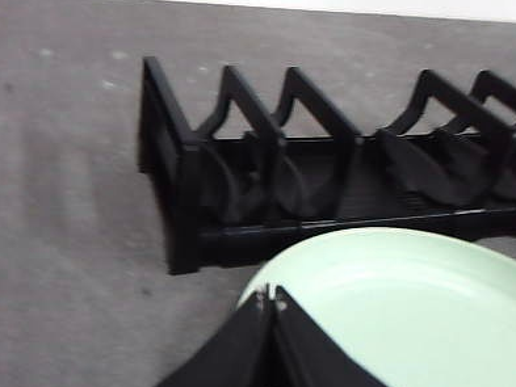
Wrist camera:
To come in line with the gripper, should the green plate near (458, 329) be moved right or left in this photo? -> Left
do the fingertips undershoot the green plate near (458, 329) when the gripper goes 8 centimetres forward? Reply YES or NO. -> YES
